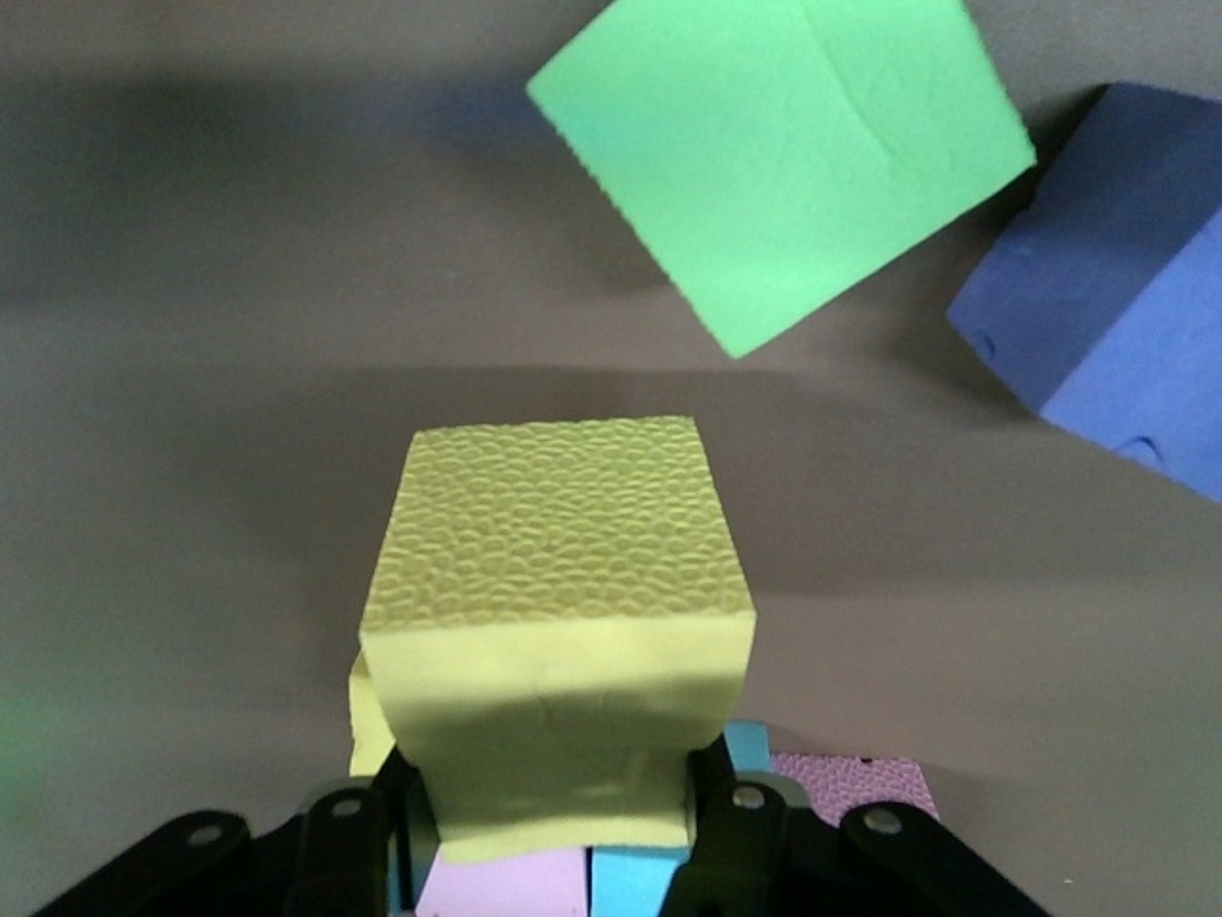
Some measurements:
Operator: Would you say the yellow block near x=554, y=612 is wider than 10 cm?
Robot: no
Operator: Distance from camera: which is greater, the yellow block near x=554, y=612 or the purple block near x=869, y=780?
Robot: purple block
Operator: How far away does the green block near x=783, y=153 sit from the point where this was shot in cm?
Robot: 11.5
